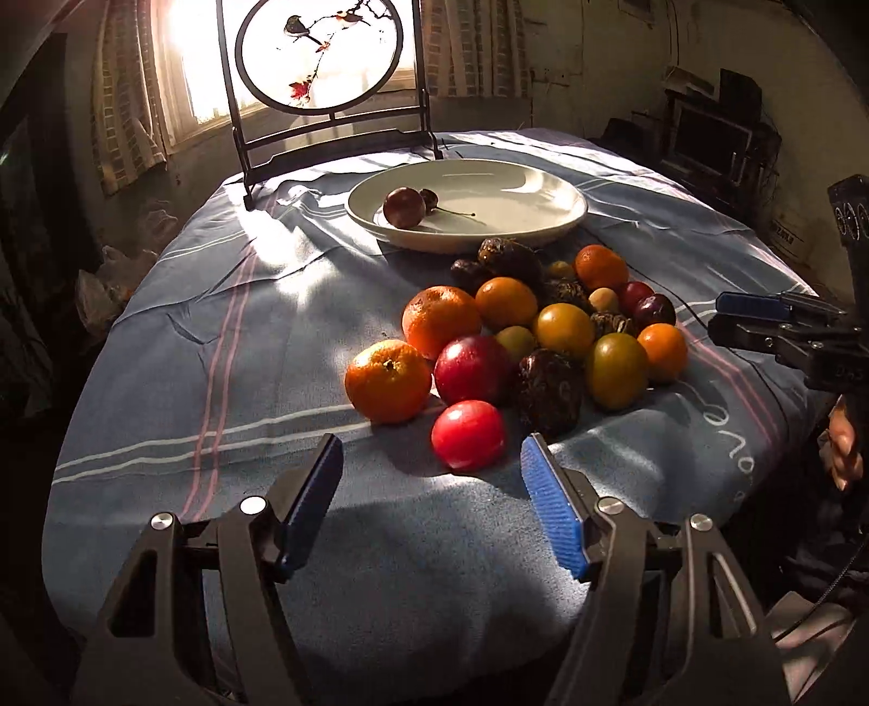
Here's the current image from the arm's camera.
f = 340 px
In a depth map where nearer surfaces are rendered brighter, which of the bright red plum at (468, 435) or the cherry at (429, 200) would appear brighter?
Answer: the bright red plum
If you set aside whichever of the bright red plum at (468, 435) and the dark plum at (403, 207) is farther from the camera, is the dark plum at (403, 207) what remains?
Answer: no
